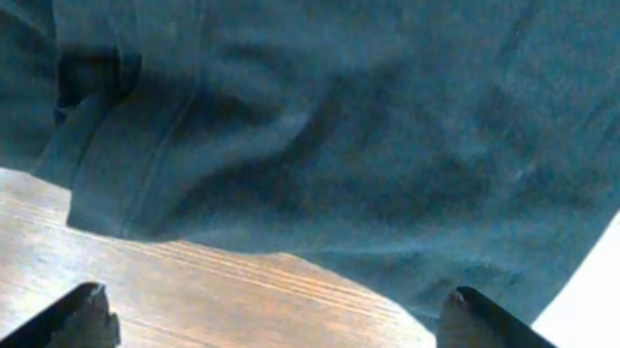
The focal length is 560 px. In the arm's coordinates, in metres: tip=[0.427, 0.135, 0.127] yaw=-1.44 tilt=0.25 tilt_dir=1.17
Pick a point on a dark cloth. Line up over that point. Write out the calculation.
Dark cloth: at (350, 93)
Where the gripper would land: (343, 119)
Gap right in the image ~ 0.002 m
Gap up in the image ~ 0.010 m
Image right, in the arm's axes = (cos(yaw), sin(yaw)) = (cos(-1.44), sin(-1.44)) = (0.130, -0.991)
Image up, in the arm's axes = (-sin(yaw), cos(yaw)) = (0.991, 0.130)
Move = gap right * image right + gap up * image up = 0.002 * (0.130, -0.991) + 0.010 * (0.991, 0.130) = (0.010, -0.001) m
Target = tip + move = (0.427, 0.135) + (0.010, -0.001) = (0.437, 0.134) m
Length of the move = sqrt(0.010**2 + (-0.001)**2) = 0.010 m
Lined up before moving (within 0.02 m)? 0.010 < 0.02, so yes
